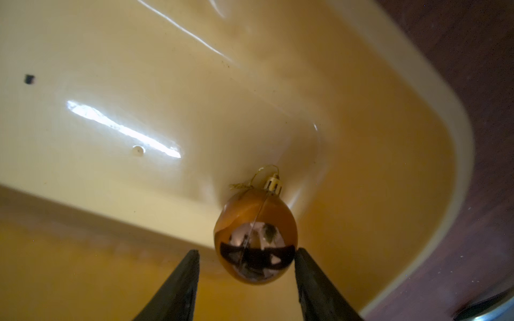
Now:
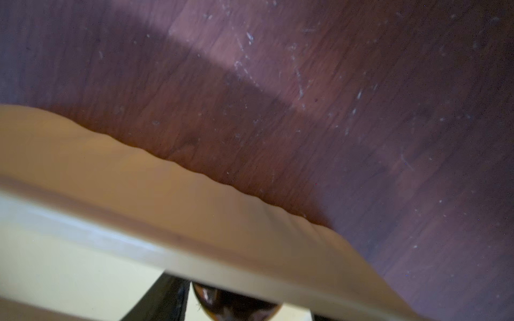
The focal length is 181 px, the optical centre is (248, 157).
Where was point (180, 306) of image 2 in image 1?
on the gripper
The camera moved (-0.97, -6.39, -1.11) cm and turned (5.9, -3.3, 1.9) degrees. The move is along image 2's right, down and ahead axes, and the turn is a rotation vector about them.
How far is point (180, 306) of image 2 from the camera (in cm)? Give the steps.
In image 1: it moves with the camera, so can't triangulate
Depth: about 7.6 cm
